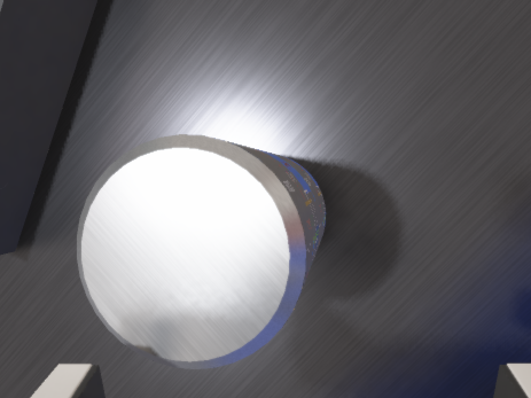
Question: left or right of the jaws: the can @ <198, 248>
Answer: left

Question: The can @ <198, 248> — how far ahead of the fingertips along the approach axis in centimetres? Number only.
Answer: 2.1

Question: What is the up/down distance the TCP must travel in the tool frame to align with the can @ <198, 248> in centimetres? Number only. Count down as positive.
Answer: -2.8

